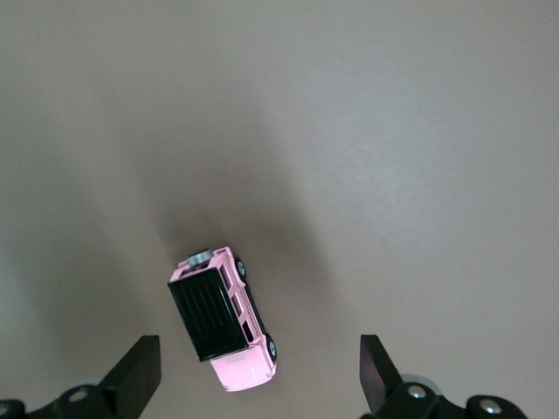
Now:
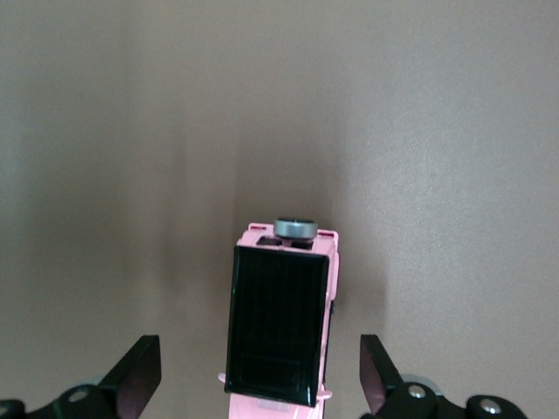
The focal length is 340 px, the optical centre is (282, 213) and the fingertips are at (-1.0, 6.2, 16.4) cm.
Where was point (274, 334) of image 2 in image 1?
[209, 320]
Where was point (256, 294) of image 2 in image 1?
[190, 304]
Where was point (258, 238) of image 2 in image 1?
[180, 272]
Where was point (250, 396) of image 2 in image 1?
[218, 358]
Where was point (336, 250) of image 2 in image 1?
[231, 256]
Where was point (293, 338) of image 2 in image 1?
[219, 317]
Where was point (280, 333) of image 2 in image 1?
[211, 318]
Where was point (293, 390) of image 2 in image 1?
[233, 343]
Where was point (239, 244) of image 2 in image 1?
[170, 281]
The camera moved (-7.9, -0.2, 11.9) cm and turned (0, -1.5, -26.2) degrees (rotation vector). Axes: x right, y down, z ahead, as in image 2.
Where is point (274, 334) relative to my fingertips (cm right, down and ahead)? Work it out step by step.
Same point in image 1: (209, 320)
Lens distortion: small
With the camera's turn undone = (209, 320) rotated by (0, 1.5, 26.2) degrees = (179, 278)
Disparity in x = 179 − 274 = -95 px
Pixels from centre = 179 − 282 = -103 px
Depth = (focal length × move right − pixels from centre × move ahead) / disparity = (340 × (-7.9) − (-103) × 11.9) / (-95) = (-2686 − (-1225.7)) / (-95) = -1460.3 / (-95) = 15.4 cm
Right of the camera = (x − centre x) × depth / focal length = (274 − 282) × 15.4 / 340 = -0.4 cm
Down from the camera = (y − centre y) × depth / focal length = (334 − 213) × 15.4 / 340 = 5.5 cm
From the fingertips = (right, down, depth) − fingertips = (-0.4, 5.5, 15.4) − (-1.0, 6.2, 16.4) = (0.6, -0.7, -1.0) cm
Between the fingers? yes
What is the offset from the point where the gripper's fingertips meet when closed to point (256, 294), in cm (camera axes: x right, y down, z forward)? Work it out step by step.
Same point in image 1: (190, 304)
Lens distortion: small
With the camera's turn undone = (190, 304) rotated by (0, 1.5, 26.2) degrees = (169, 256)
Disparity in x = 169 − 256 = -87 px
Pixels from centre = 169 − 282 = -113 px
Depth = (focal length × move right − pixels from centre × move ahead) / disparity = (340 × (-7.9) − (-113) × 11.9) / (-87) = (-2686 − (-1344.7)) / (-87) = -1341.3 / (-87) = 15.4 cm
Right of the camera = (x − centre x) × depth / focal length = (256 − 282) × 15.4 / 340 = -1.2 cm
Down from the camera = (y − centre y) × depth / focal length = (294 − 213) × 15.4 / 340 = 3.7 cm
From the fingertips = (right, down, depth) − fingertips = (-1.2, 3.7, 15.4) − (-1.0, 6.2, 16.4) = (-0.2, -2.5, -1.0) cm
Between the fingers? no
